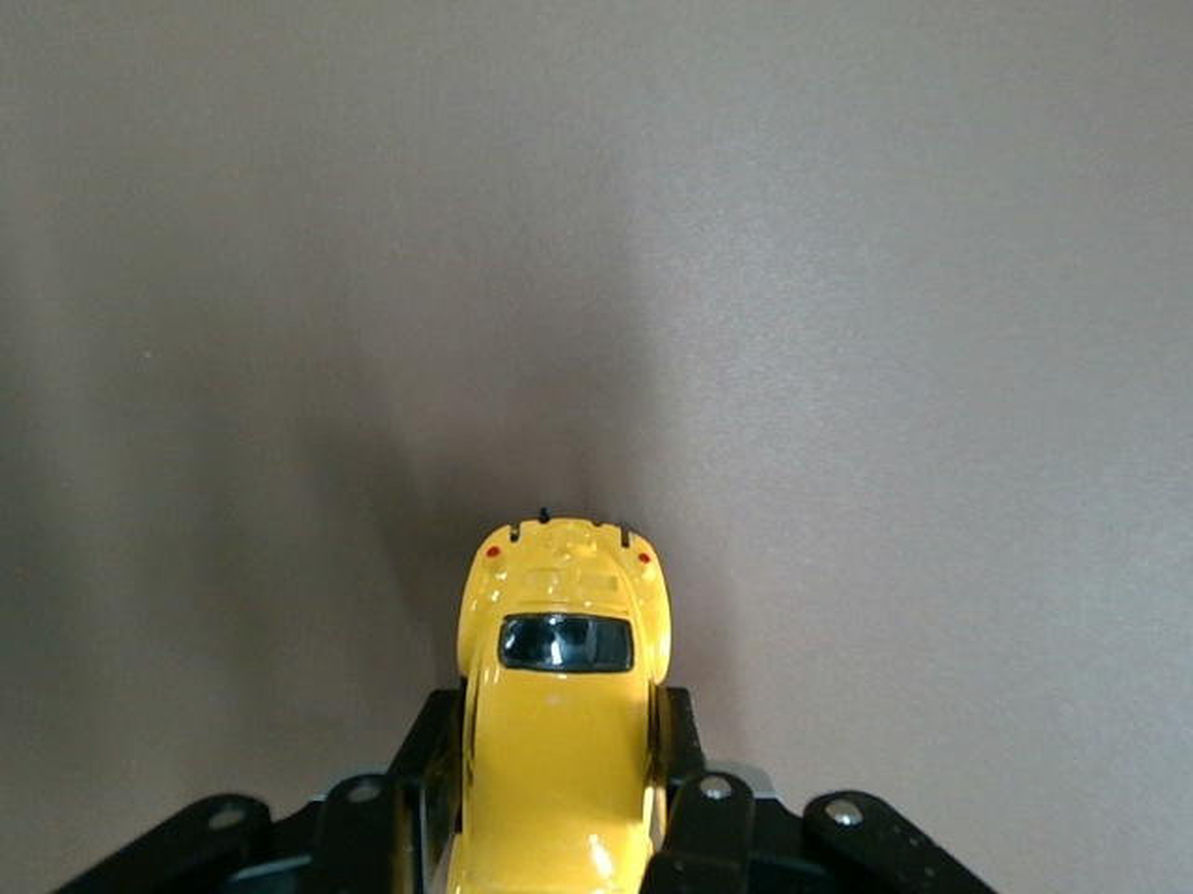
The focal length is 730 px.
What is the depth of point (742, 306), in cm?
16.5
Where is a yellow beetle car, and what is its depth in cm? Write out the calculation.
Position in the image: (565, 613)
Edges: (464, 704), (652, 711)
Apparent size = sqrt((652 - 464)^2 + (711 - 704)^2) = 188 px
Actual size ≈ 3.5 cm
Depth = focal length * actual size / apparent size = 730 * 3.5 / 188 = 13.6 cm
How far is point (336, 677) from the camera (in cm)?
17.7
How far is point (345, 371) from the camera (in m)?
0.168
